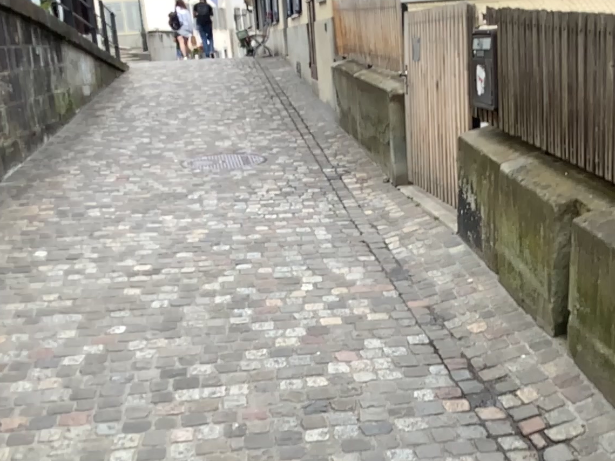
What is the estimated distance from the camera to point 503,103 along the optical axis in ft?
13.6

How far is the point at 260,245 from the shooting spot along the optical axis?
16.4ft

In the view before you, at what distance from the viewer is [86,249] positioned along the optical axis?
5074 millimetres

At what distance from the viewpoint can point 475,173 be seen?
441 centimetres

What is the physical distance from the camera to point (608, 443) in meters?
2.60

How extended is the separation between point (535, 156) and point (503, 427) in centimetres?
148

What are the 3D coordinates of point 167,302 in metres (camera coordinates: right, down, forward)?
(-0.68, 0.35, 4.19)

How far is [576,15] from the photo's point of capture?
3.18 metres

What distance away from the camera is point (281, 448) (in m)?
2.78

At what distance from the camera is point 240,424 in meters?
2.96

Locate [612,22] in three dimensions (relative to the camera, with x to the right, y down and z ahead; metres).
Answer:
(1.04, -0.71, 2.90)

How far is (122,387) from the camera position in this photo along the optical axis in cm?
329

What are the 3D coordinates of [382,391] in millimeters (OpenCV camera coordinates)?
(277, 600, 3142)

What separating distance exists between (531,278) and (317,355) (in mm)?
981
